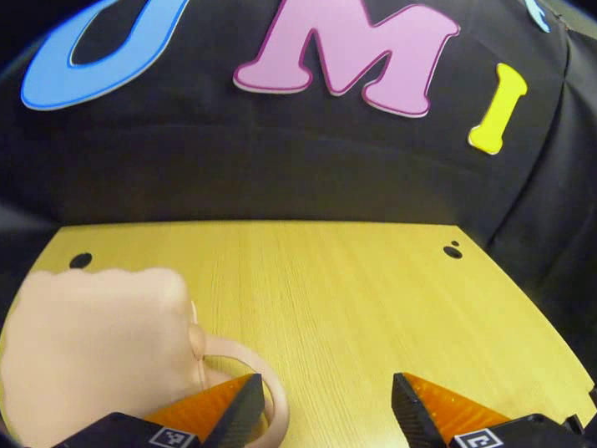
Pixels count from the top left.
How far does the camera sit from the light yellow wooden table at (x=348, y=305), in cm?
39.6cm
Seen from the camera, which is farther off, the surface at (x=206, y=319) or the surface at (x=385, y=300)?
the surface at (x=385, y=300)
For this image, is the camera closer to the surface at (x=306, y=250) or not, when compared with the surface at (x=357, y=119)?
no
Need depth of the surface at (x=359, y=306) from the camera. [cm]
39.6cm
